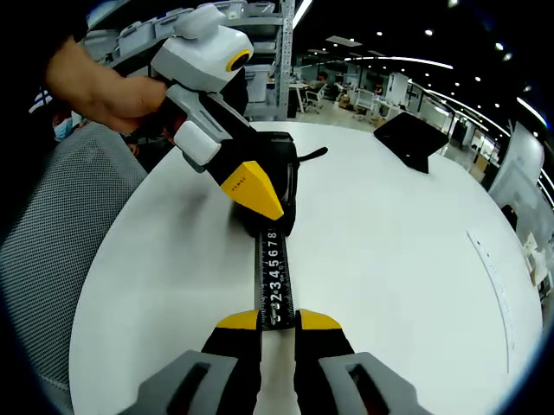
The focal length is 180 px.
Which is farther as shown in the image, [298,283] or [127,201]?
[127,201]

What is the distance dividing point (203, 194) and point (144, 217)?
9.2 cm

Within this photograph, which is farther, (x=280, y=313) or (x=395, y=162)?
(x=395, y=162)

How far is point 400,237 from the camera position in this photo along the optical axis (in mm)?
195

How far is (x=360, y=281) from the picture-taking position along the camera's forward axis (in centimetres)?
15.4

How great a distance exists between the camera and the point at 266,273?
0.428 ft

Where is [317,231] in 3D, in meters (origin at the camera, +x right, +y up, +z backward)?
(0.040, -0.013, -0.196)

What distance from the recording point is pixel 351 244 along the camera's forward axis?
0.18m

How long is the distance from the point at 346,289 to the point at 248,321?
99mm

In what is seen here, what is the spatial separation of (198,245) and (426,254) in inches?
10.64

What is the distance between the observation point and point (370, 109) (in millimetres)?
3671

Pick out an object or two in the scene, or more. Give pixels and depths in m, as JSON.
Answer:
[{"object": "thin black blade", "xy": [274, 281], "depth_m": 0.125}]

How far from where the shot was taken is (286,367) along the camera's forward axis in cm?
10.1

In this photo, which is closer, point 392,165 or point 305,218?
point 305,218

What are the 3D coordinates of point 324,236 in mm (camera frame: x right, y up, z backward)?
(47, -18, -191)

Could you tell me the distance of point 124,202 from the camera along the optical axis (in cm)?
23.3

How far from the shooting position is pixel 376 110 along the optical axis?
142.14 inches

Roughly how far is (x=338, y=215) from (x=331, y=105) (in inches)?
207.71
